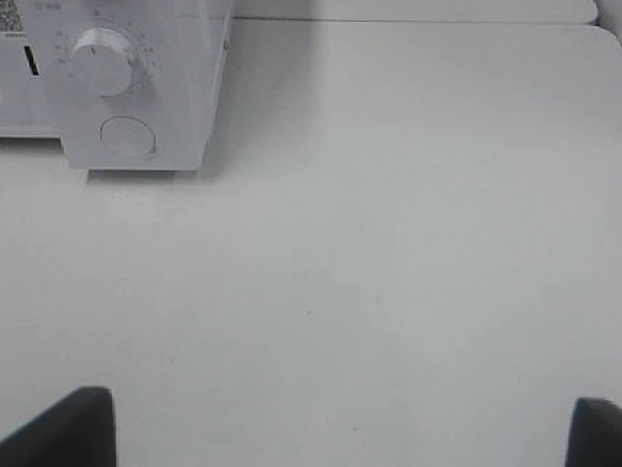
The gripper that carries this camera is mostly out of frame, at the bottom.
1. Looking at the gripper, is the round button seen at <127, 136> off to its left or its right? Use a full sentence.
Compared with the jaws, the round button seen at <127, 136> is off to the left.
2. Is the microwave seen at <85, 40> higher or lower than the gripper's aim point in the wrist camera, and by what distance? Use a full sentence.
Measured in the wrist cam image, the microwave's vertical distance from the end effector's aim line is 1.4 in up.
3. How far to go forward till I'm level with the microwave? Use a full sentence.
The microwave lies ahead of the gripper tips, along the gripper axis, by 13.7 in.
4. How far must you still advance to be level with the round button seen at <127, 136>? Use a full sentence.
Measured along the approach axis, the fingertips are short of the round button seen at <127, 136> by 15.4 in.
5. left or right of the jaws: the microwave
Use a full sentence.
For alignment with the microwave, the direction of travel is left.
